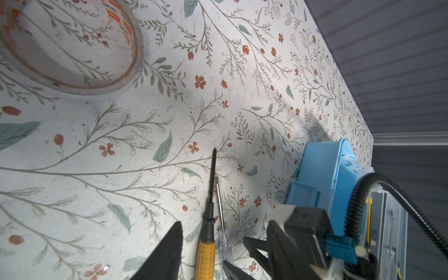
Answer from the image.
Input: In the end effector's frame, what is the left/right and up/down move toward the tape roll at pixel 72,44?
A) right by 13 centimeters; up by 10 centimeters
B) left by 13 centimeters; down by 10 centimeters
C) right by 13 centimeters; down by 10 centimeters
D) left by 13 centimeters; up by 10 centimeters
Output: D)
Input: Teleop check — nudging the hand 20 centimeters forward, would it still be short of the tape roll at pixel 72,44?
A) No
B) Yes
Output: A)
Input: sideways offset the yellow-handled screwdriver at pixel 206,247 vs gripper
Round it.
Output: left by 2 centimeters
Input: Along the approach direction, how far is the yellow-handled screwdriver at pixel 206,247 past the fingertips?
A) 10 centimeters
B) 5 centimeters
Output: B)
